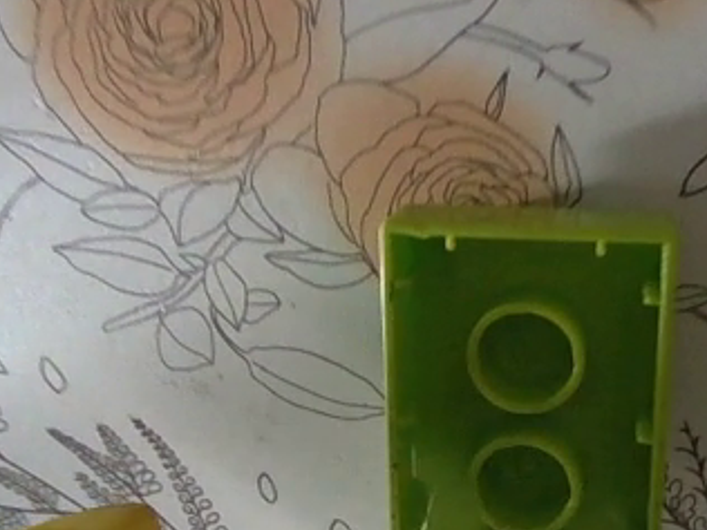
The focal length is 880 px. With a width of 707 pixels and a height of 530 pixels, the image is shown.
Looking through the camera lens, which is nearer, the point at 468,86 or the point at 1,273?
the point at 468,86

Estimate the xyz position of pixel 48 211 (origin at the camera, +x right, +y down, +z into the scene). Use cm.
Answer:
(-4.1, -0.7, 12.3)

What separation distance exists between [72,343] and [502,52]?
2.83 inches

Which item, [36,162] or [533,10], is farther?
[36,162]

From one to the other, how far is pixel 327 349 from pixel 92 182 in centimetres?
3.8

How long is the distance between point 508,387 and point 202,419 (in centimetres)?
4.6

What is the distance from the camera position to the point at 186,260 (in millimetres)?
119

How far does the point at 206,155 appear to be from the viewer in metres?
0.114

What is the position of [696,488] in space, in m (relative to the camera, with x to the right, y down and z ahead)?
(0.043, 0.028, 0.108)

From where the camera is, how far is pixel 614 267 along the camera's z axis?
0.309ft

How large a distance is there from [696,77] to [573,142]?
0.62 inches

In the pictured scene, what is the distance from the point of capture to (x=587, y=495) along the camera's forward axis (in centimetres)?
10.4

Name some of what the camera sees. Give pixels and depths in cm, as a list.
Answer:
- lime brick (524, 495): 10.5 cm

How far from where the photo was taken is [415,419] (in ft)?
0.348

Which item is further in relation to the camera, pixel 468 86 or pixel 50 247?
pixel 50 247

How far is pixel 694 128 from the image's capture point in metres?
0.096

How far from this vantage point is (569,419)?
0.102 metres

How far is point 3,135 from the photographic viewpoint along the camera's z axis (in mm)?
122
